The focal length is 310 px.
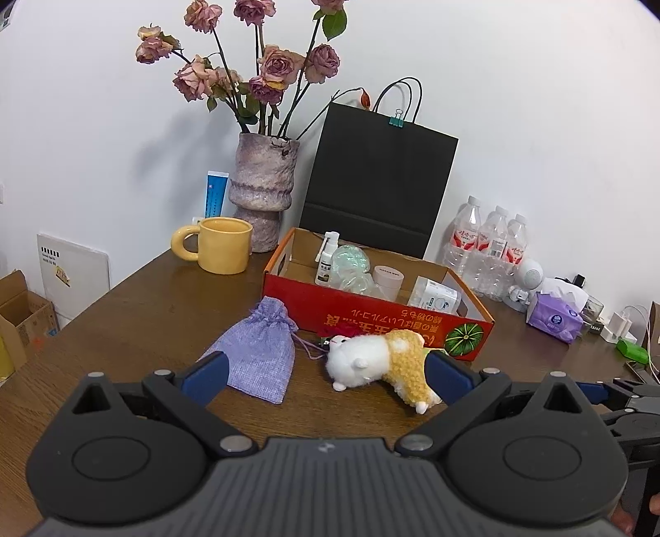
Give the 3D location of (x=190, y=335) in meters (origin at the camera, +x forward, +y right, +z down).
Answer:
(0.343, -0.165, 0.069)

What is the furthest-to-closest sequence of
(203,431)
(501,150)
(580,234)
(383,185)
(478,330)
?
(580,234) > (501,150) > (383,185) > (478,330) > (203,431)

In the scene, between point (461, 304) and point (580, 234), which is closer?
point (461, 304)

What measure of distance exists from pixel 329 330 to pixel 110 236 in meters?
0.756

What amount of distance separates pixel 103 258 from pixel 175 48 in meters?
0.662

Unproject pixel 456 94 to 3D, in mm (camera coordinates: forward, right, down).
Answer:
(564, 291, -413)

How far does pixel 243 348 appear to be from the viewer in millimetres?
320

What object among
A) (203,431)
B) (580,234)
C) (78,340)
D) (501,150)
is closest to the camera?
(203,431)

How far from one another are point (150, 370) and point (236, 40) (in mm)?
703

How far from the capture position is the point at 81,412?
62 millimetres

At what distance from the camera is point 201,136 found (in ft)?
2.091

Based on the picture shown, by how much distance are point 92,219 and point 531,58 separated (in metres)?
1.302

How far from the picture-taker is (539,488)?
3.6 centimetres

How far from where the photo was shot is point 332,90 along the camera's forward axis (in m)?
0.584

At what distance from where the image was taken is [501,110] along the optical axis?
0.564 meters

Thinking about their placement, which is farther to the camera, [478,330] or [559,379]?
[478,330]

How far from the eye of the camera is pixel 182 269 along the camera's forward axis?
1.591ft

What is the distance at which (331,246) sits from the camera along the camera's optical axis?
51.2cm

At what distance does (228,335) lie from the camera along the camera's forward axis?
1.104ft

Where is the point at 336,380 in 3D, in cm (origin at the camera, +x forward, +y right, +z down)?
(30.9, 0.9, 10.7)

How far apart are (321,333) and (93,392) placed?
13.50 inches

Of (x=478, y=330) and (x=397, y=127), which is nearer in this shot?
(x=478, y=330)

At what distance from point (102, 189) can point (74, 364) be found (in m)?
0.690
